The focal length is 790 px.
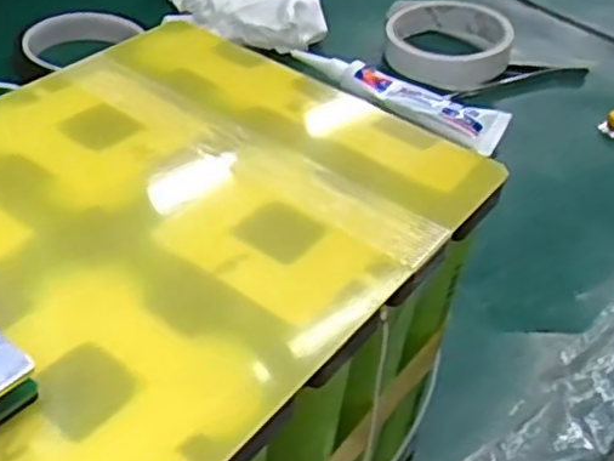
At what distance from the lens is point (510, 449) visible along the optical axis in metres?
0.333

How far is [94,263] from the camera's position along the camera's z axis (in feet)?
0.639

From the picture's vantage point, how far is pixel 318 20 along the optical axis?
0.553 meters

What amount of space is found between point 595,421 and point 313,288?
0.209 metres

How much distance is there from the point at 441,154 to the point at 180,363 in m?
0.110

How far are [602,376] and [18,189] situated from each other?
10.86 inches

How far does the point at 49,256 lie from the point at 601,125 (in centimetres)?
43.4

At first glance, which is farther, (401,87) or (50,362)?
(401,87)

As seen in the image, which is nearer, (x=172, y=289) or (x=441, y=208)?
(x=172, y=289)

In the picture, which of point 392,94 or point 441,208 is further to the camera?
point 392,94

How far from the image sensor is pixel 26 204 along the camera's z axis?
0.680 feet

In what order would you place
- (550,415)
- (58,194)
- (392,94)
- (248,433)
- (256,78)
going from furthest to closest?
(392,94)
(550,415)
(256,78)
(58,194)
(248,433)

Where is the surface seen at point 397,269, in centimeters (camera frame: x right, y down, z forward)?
(2.3, 1.0, 20.2)

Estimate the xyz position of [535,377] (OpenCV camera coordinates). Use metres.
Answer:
(0.104, 0.067, 0.363)

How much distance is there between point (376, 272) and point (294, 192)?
0.120 ft

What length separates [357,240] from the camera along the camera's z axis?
209 mm

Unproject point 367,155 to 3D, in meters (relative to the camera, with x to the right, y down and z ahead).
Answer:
(0.018, -0.023, 0.239)

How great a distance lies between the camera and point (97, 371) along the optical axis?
170mm

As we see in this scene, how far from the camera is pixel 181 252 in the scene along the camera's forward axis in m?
0.201

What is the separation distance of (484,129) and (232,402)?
368 millimetres

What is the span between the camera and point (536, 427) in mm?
341

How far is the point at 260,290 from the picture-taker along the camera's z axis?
0.635 ft

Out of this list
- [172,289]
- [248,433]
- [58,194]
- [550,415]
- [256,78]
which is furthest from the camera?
[550,415]
